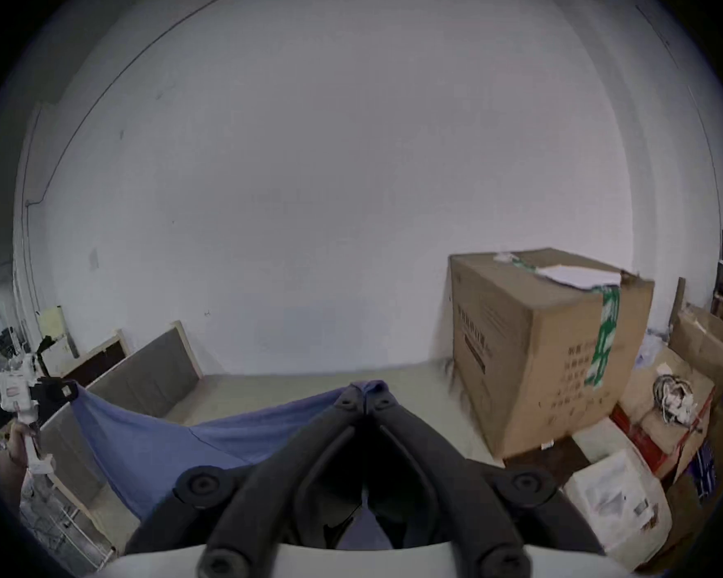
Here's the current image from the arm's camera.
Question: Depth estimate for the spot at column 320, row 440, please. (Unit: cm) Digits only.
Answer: 6.5

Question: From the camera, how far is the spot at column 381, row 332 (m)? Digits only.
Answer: 1.054

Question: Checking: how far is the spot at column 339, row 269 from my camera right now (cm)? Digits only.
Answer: 98.6

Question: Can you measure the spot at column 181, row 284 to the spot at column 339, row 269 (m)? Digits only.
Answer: 0.930

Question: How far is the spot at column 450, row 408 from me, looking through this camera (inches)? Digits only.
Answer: 29.9

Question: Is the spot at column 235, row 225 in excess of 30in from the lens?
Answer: Yes

